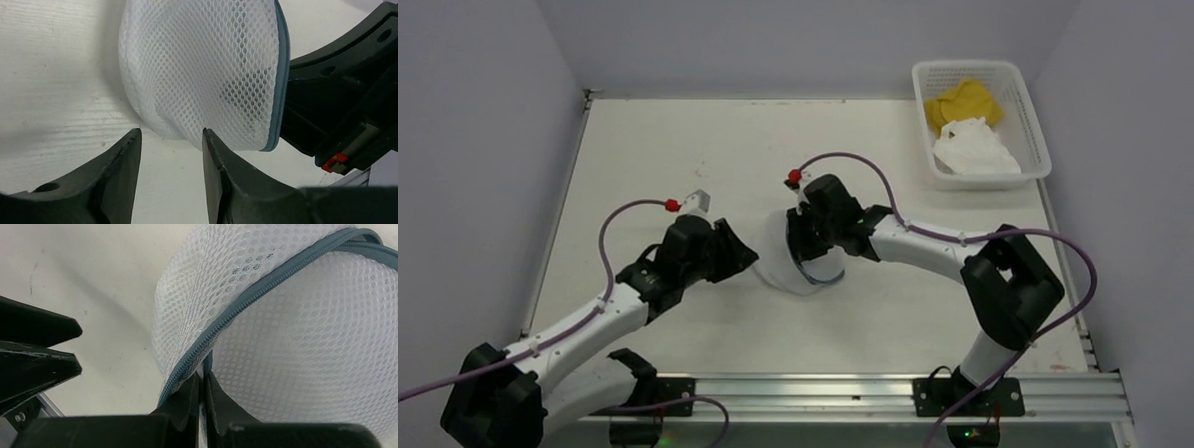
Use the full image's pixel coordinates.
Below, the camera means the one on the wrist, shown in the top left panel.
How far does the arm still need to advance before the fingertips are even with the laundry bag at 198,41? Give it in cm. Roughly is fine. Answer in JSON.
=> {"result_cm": 7}
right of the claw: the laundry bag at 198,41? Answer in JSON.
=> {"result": true}
